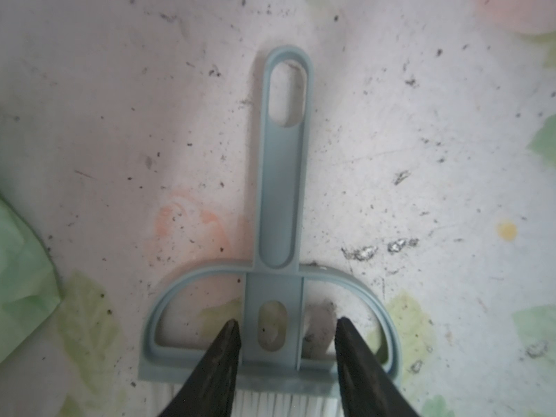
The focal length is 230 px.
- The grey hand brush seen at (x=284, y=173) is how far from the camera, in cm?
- Roughly 9.5 cm from the viewpoint.
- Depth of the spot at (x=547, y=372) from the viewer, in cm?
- 9.8 cm or so.
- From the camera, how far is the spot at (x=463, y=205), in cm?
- Estimated at 9.2 cm.
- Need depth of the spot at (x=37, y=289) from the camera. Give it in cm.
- Maybe 10.3 cm.
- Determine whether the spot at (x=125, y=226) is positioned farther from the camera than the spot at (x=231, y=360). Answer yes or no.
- yes
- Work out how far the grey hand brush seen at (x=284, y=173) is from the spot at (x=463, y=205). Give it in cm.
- Straight line: 7.4 cm.
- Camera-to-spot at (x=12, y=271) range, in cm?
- Maybe 10.0 cm.
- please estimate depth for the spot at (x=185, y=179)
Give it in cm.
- The camera is 9.9 cm from the spot at (x=185, y=179).
